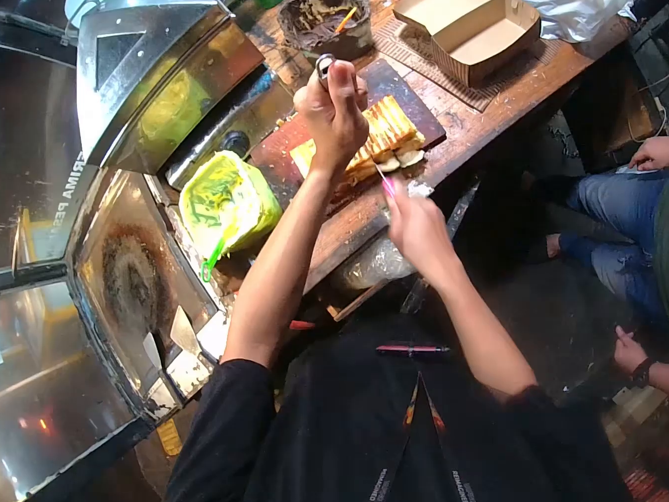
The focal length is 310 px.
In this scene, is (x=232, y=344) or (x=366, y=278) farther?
(x=366, y=278)

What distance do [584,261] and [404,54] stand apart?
1.26 m

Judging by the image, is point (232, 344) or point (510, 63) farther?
point (510, 63)

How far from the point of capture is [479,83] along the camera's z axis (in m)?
0.43

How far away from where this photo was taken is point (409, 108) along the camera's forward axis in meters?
0.46

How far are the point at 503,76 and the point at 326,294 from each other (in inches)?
24.33

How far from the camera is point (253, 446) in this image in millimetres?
220

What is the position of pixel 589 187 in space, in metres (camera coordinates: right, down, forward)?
(0.767, -0.205, 0.679)

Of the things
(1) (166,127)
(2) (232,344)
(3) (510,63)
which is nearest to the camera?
(2) (232,344)

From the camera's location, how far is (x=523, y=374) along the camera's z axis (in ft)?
0.98

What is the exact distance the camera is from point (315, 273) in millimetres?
533

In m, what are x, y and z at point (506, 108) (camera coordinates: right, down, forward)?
(0.286, -0.252, 0.424)

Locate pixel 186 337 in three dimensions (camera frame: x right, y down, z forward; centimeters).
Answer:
(-36.1, 19.8, 64.9)

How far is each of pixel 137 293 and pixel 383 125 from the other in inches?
29.34

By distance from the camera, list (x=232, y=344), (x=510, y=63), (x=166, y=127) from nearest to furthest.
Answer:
(x=232, y=344), (x=510, y=63), (x=166, y=127)

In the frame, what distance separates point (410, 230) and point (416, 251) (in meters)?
0.03

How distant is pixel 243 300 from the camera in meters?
0.31

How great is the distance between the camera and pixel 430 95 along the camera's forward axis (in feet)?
1.52

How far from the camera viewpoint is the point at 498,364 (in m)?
0.31

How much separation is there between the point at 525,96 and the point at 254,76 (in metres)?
0.49

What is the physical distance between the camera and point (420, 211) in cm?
35.9

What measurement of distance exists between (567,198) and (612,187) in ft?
1.92

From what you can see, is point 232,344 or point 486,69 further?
point 486,69
